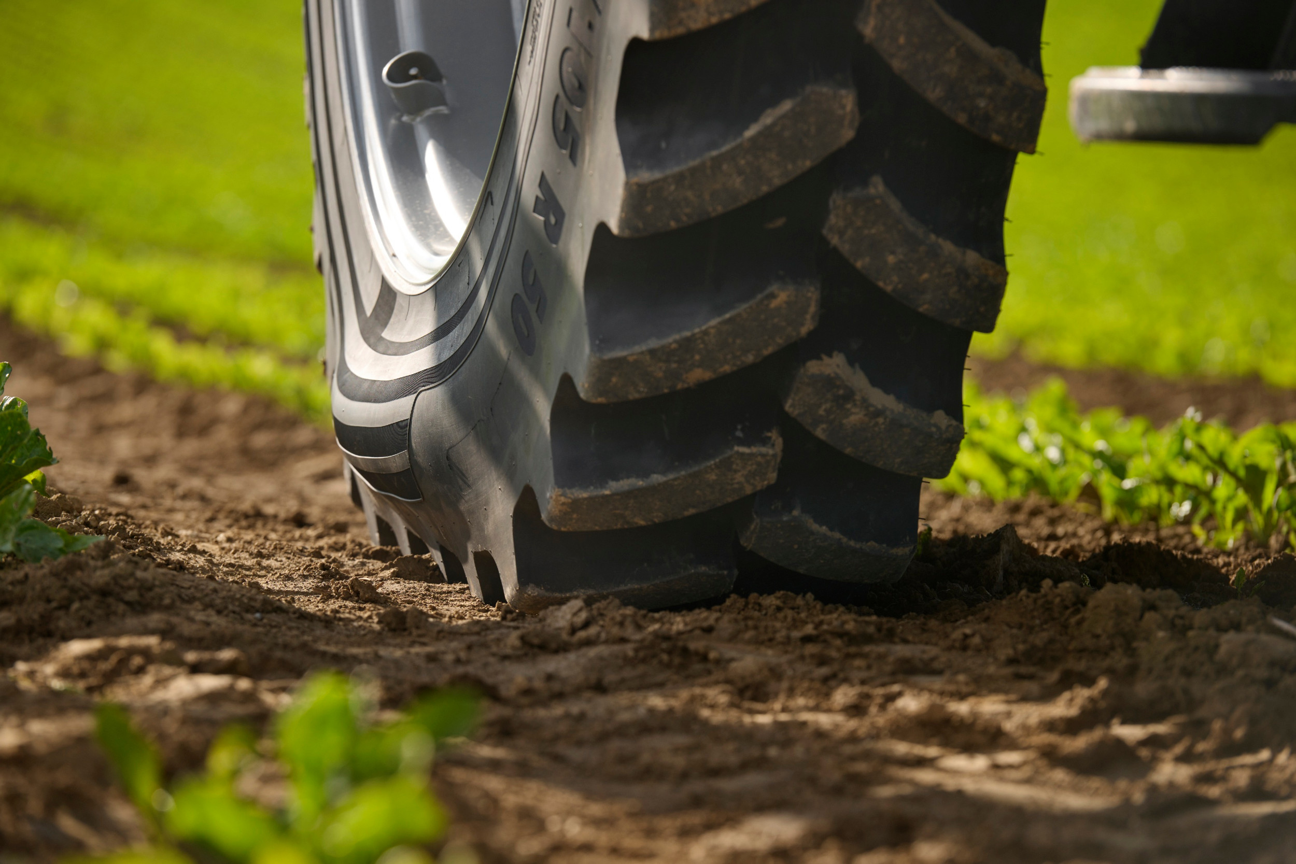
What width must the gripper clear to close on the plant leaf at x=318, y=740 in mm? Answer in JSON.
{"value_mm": 46}
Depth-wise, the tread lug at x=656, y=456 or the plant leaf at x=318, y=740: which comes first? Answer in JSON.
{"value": "plant leaf"}
